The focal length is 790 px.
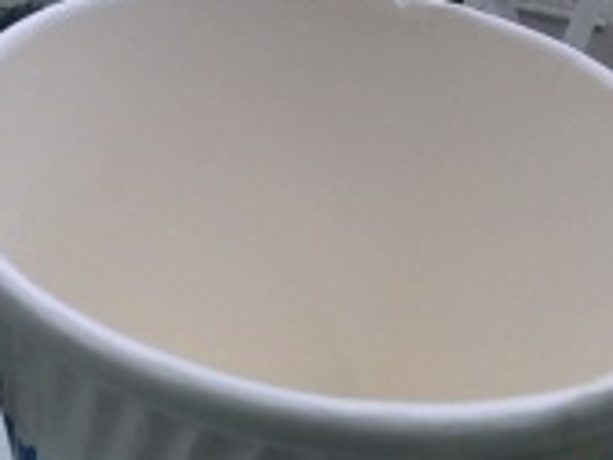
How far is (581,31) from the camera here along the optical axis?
2822mm

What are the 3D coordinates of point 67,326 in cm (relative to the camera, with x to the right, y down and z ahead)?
(-1.7, 0.7, 5.6)

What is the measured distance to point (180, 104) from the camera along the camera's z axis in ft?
0.312

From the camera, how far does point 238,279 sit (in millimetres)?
114

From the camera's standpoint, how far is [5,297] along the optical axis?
59 mm

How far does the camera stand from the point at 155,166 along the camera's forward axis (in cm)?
9.7

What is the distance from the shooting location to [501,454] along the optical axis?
0.188 ft

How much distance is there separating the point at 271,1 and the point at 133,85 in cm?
2.1

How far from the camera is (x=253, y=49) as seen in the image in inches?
3.76

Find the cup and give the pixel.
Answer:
(333, 348)

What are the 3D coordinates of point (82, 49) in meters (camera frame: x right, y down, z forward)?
(-0.025, -0.020, 0.084)

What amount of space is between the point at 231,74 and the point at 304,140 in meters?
0.013

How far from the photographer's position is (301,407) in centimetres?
5.5
